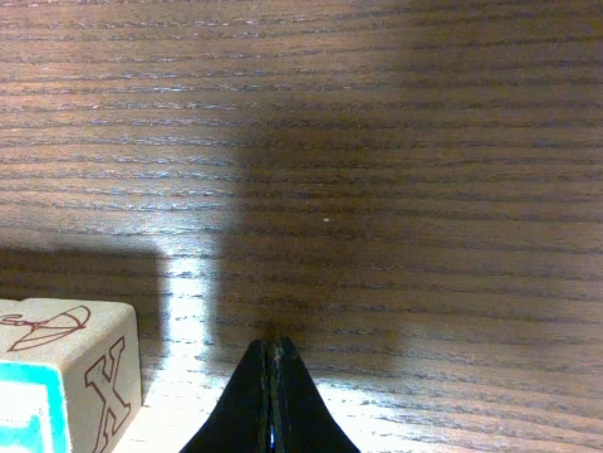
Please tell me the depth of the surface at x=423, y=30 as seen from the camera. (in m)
I'd estimate 0.083 m.
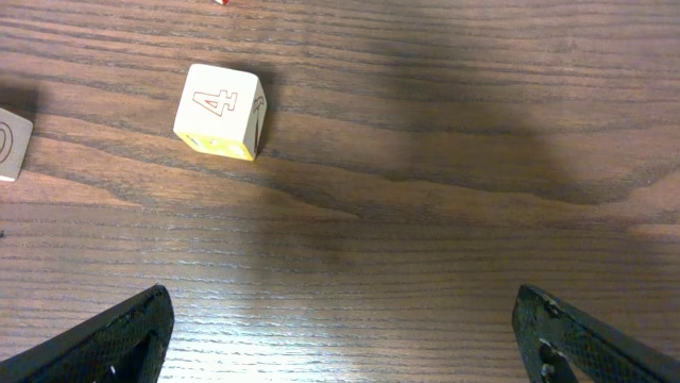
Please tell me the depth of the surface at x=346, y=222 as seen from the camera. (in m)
I'd estimate 0.167 m.
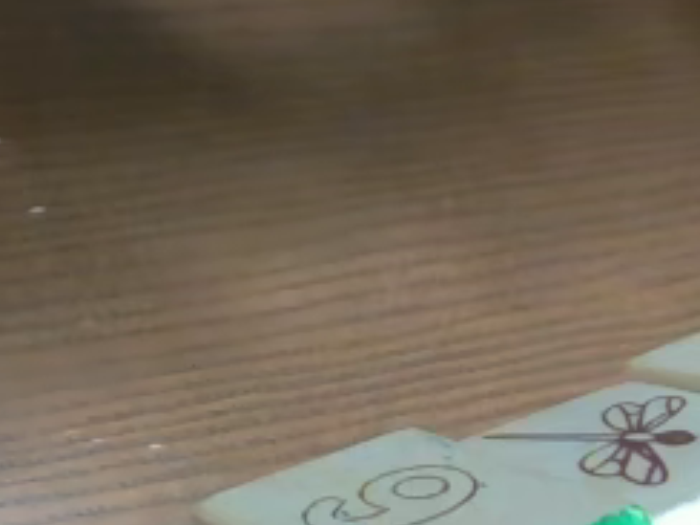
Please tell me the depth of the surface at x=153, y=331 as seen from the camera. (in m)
I'd estimate 0.204 m.
